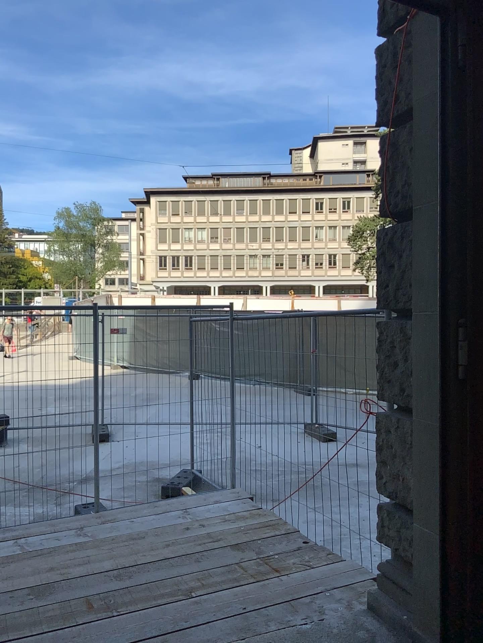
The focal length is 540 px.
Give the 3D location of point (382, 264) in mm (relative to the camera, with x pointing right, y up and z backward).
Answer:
(763, 273, -2879)

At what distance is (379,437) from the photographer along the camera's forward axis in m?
2.96

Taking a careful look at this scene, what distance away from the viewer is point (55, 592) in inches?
124

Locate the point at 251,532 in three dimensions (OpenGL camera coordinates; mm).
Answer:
(83, -1634, -4008)

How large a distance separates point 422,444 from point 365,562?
253 centimetres

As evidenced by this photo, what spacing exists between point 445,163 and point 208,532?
311 cm

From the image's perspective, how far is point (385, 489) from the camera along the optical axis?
290cm

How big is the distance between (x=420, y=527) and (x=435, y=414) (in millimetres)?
633

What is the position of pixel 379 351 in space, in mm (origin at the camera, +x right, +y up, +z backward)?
(760, -203, -2922)

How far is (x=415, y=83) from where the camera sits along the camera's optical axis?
99.7 inches

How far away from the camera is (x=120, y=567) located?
11.3 feet

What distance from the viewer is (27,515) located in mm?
4398

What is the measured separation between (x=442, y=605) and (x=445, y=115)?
1.96 meters

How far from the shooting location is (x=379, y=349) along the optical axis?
292 cm

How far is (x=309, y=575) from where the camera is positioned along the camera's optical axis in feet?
10.9

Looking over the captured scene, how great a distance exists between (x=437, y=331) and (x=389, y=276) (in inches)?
30.5

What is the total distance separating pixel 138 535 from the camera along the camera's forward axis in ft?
13.0
